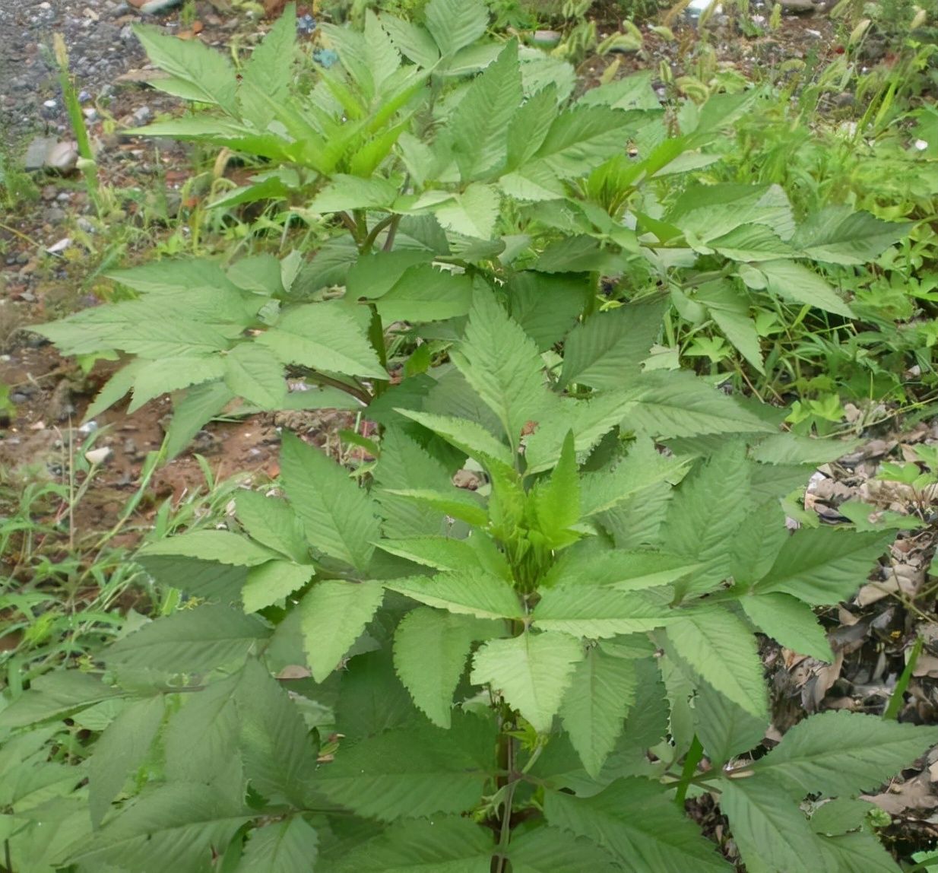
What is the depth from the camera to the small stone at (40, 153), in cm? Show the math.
Edges: (46, 137), (30, 170)
Actual size across the line of sight ≈ 16.1 cm
Size in pixels = sqrt((46 - 30)^2 + (170 - 137)^2) = 37 px
Focal length ≈ 980 px
Depth = focal length * actual size / size in pixels = 980 * 16.1 / 37 = 426.4 cm
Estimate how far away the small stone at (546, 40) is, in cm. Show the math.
Edges: (531, 37), (560, 40)
Actual size across the line of sight ≈ 12.7 cm
Size in pixels = sqrt((560 - 531)^2 + (40 - 37)^2) = 29 px
Depth = focal length * actual size / size in pixels = 980 * 12.7 / 29 = 429.2 cm
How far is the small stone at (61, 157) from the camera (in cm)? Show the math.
Edges: (63, 140), (63, 174)
Actual size across the line of sight ≈ 14.6 cm
Size in pixels = 174 - 140 = 34 px
Depth = focal length * actual size / size in pixels = 980 * 14.6 / 34 = 420.8 cm
